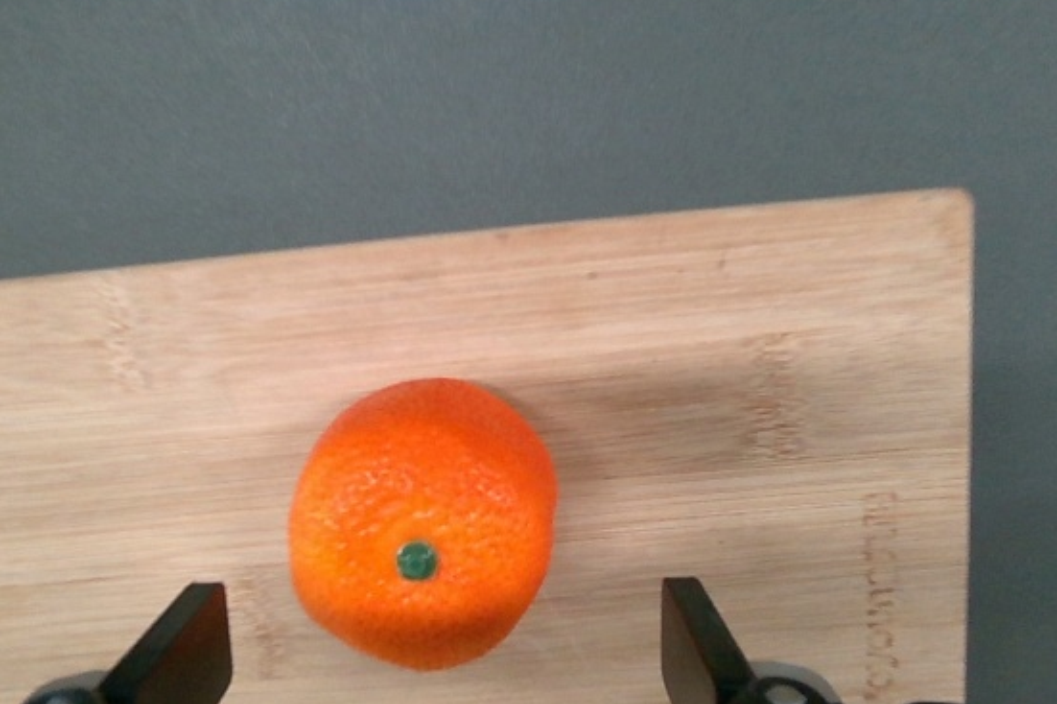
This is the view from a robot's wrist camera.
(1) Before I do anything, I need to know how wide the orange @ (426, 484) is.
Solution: 6.1 centimeters
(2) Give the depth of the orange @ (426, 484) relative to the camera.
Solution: 16.5 centimeters
